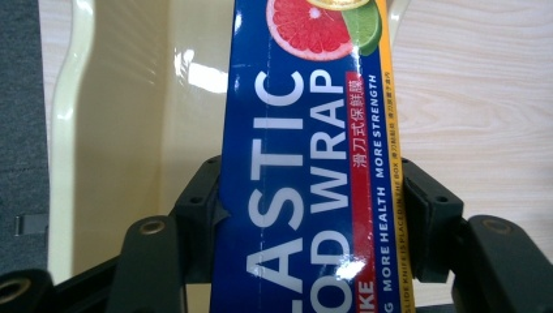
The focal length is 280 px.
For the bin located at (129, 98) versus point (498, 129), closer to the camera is the bin located at (129, 98).
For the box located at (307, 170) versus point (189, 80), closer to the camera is the box located at (307, 170).
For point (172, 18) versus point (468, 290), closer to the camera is point (468, 290).
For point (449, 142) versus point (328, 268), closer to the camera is point (328, 268).
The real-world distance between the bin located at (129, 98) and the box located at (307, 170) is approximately 15.4 cm.
